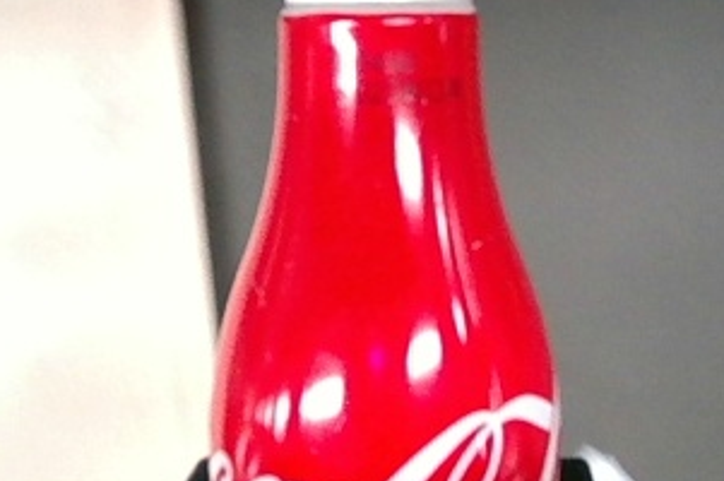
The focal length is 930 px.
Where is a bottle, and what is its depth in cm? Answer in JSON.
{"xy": [383, 462], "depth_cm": 11.1}
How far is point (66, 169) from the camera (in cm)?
37.6
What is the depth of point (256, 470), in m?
0.116
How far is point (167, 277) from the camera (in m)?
0.384
